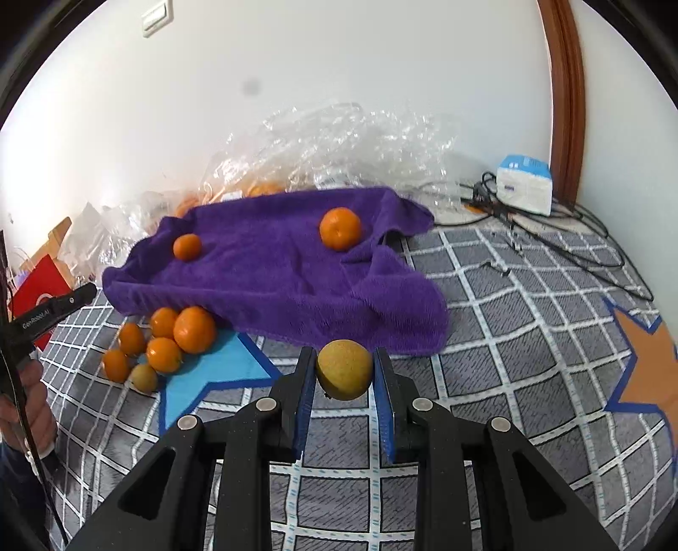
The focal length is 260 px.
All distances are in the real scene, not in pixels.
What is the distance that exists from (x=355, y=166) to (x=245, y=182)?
0.197 metres

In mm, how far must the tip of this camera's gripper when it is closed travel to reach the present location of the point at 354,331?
39

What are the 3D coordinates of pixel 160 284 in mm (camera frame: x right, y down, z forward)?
(-234, -5, 275)

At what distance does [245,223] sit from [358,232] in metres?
0.194

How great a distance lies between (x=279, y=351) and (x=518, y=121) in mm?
555

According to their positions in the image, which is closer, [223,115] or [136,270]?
[136,270]

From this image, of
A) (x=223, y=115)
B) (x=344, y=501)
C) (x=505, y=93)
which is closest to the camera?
(x=344, y=501)

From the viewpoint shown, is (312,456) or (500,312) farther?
(500,312)

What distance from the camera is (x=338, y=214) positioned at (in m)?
0.248

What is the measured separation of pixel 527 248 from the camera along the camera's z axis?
236 mm

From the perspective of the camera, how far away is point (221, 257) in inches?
11.61

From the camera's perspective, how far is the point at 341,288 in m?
0.222

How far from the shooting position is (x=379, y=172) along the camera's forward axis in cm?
36.7

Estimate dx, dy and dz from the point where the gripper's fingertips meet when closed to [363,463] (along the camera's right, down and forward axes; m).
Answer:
(0.009, 0.058, -0.011)

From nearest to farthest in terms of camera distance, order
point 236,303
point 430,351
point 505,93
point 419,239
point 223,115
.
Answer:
1. point 430,351
2. point 236,303
3. point 419,239
4. point 505,93
5. point 223,115

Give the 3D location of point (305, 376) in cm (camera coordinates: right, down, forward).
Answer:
(-1.4, 3.2, 9.1)

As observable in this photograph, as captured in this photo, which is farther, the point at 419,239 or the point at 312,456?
the point at 419,239

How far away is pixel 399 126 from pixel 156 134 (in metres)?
0.527

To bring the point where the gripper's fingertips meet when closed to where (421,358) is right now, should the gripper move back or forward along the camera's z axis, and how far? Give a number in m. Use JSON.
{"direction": "forward", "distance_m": 0.036}

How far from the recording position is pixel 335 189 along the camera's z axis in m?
0.323

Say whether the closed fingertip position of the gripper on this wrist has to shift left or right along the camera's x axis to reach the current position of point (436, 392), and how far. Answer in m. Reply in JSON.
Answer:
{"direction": "right", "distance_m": 0.055}

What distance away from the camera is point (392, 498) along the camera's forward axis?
100mm

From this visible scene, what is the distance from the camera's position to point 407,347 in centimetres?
16.7

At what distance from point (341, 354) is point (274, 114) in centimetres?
46.8

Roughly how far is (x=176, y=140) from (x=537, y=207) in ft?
2.264

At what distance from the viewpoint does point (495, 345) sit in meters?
0.157

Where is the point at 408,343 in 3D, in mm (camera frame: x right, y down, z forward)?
(43, 37, 167)
